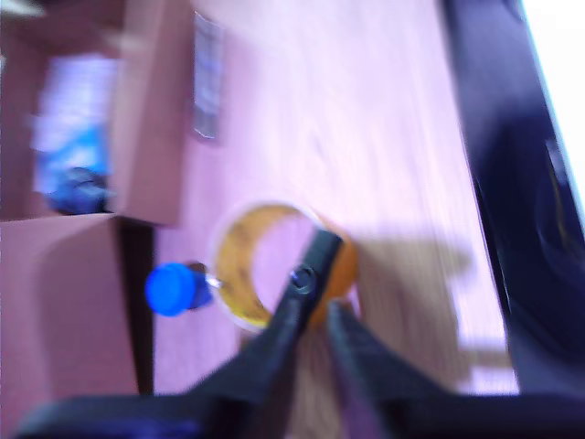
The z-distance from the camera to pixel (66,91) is 426mm.
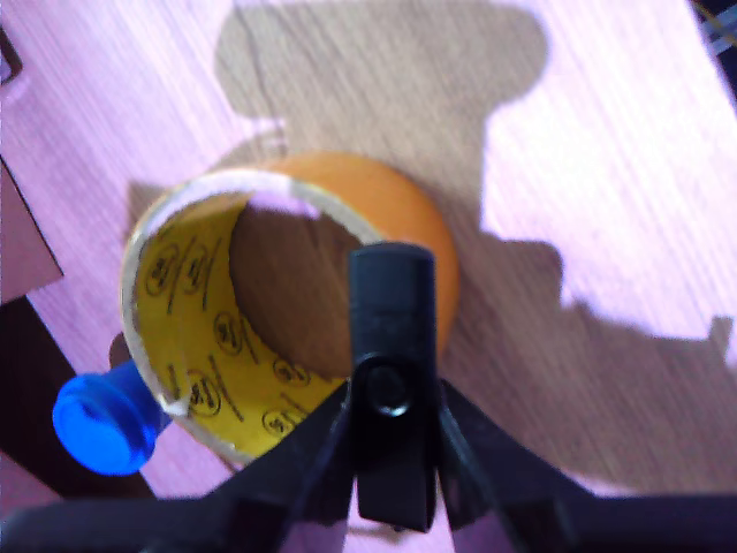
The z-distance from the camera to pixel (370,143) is 157mm.
